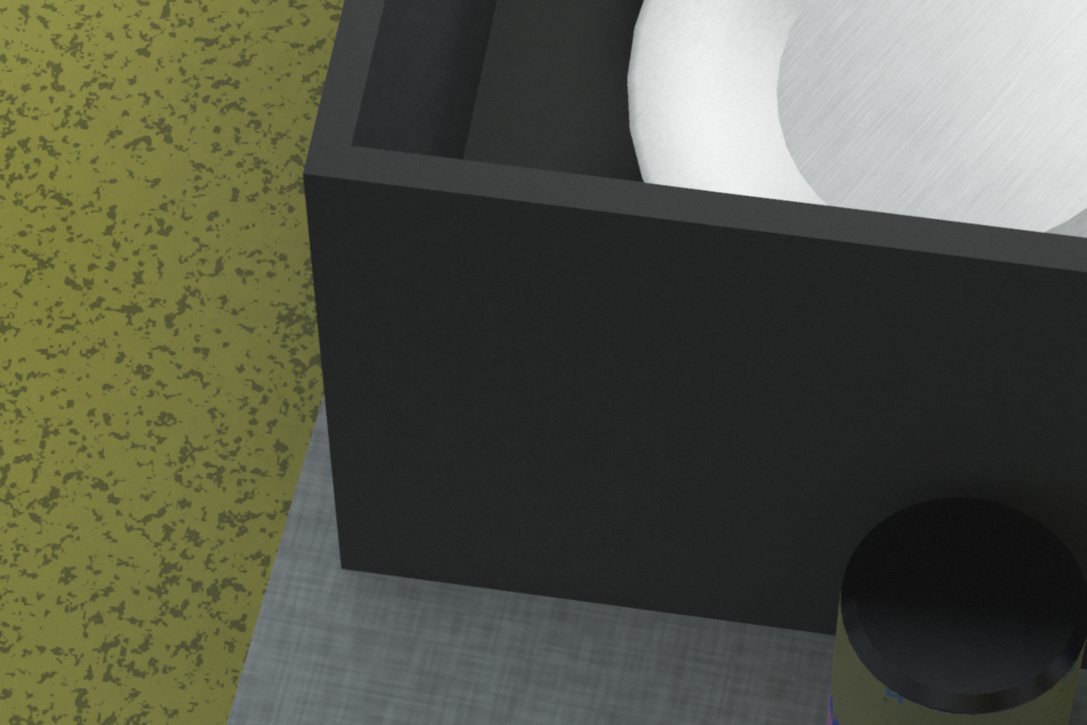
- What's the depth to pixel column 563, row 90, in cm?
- 143 centimetres.
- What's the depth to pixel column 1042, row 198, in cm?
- 130 centimetres.
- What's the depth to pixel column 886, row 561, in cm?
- 119 centimetres.
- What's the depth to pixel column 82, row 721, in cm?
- 129 centimetres.
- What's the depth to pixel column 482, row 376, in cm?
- 121 centimetres.
